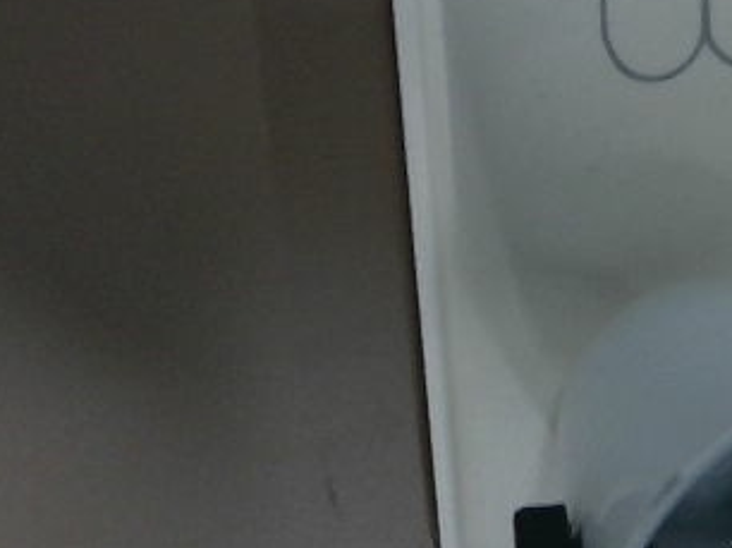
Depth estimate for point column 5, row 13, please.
18 centimeters

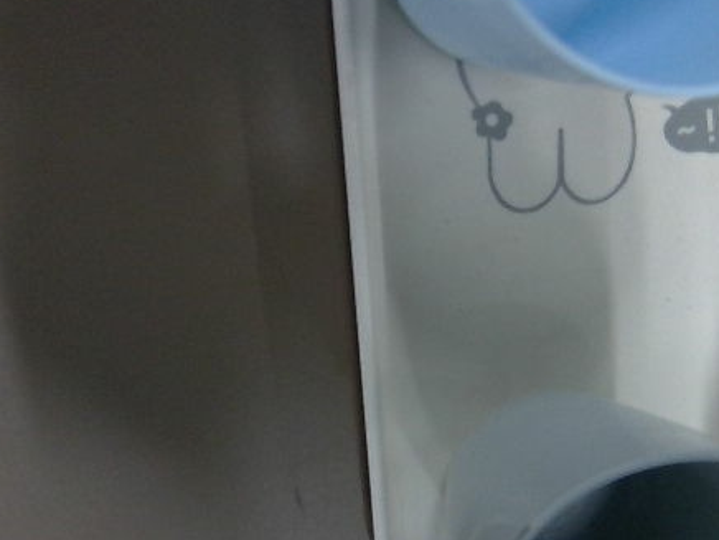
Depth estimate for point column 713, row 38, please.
13 centimeters

